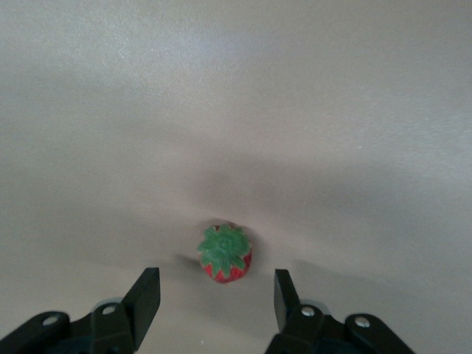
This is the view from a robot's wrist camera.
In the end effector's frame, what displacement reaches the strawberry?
right 0.4 centimeters, up 2.2 centimeters, back 0.7 centimeters
